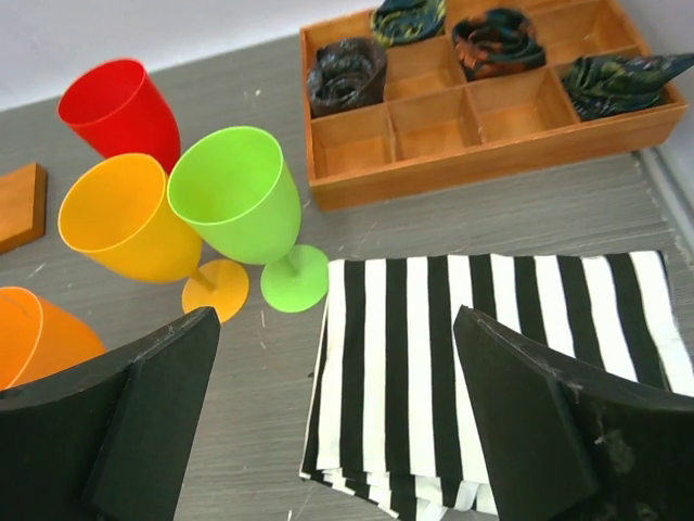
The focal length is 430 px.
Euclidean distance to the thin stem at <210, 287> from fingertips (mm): 313
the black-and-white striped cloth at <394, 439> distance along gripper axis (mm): 27
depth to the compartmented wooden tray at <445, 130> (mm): 469
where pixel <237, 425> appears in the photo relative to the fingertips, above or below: below
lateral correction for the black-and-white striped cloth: right
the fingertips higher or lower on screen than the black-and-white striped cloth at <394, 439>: higher
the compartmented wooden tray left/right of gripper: right
